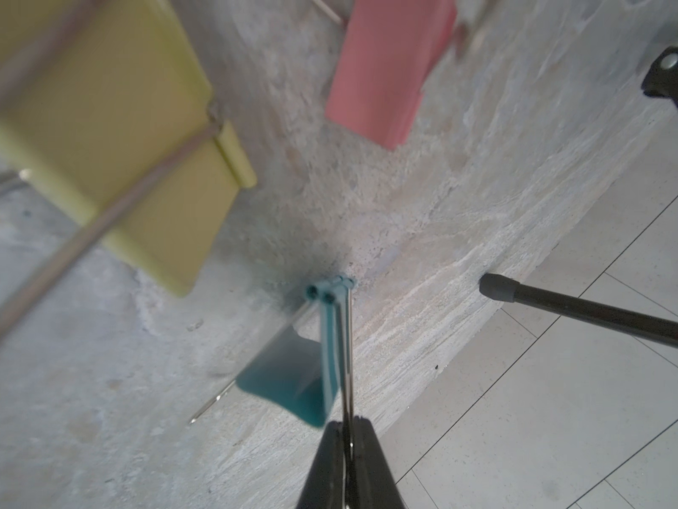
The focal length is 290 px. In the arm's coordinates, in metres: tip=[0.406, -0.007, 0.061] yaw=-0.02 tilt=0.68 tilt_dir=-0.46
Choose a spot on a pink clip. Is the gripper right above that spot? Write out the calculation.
Pink clip: pixel (384, 74)
Where the gripper would land: (287, 334)
Error right in the image ≈ 0.026 m
Error up in the image ≈ 0.090 m
Image right, in the arm's axes = (cos(yaw), sin(yaw)) = (cos(-0.02), sin(-0.02)) = (1.000, -0.020)
Image up, in the arm's axes = (-sin(yaw), cos(yaw)) = (0.020, 1.000)
Move = error right × image right + error up × image up = 0.026 × (1.000, -0.020) + 0.090 × (0.020, 1.000) = (0.028, 0.089) m
New position = tip + move = (0.406, -0.007) + (0.028, 0.089) = (0.434, 0.082) m
Distance to move = √(0.028² + 0.089²) = 0.093 m
Lined up (within 0.02 m)? 0.093 ≥ 0.02, so no
